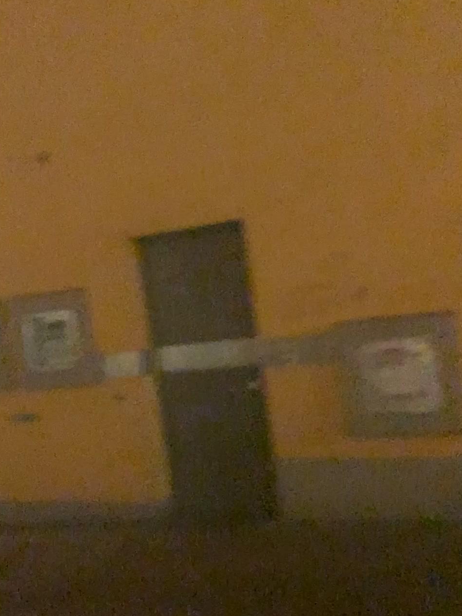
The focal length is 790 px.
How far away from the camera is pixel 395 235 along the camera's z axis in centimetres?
466

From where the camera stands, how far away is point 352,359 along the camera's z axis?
484 centimetres

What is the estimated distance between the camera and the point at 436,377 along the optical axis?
4614 millimetres

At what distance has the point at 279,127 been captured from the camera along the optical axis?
16.2ft

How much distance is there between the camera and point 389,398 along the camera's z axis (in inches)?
187

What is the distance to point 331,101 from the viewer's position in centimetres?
476

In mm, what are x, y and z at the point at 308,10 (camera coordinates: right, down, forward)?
(466, -1779, 4785)

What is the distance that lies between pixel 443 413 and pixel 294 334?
3.37ft

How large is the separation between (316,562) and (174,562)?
900mm

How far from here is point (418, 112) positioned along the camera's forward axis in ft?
14.9

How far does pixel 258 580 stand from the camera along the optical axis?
13.7 feet

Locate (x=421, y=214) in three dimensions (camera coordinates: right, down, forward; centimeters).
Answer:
(110, -54, 459)

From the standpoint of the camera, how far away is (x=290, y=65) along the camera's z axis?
4.86 m

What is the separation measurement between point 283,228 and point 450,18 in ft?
4.96

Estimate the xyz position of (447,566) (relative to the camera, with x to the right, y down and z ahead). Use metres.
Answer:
(1.10, 1.31, 3.98)
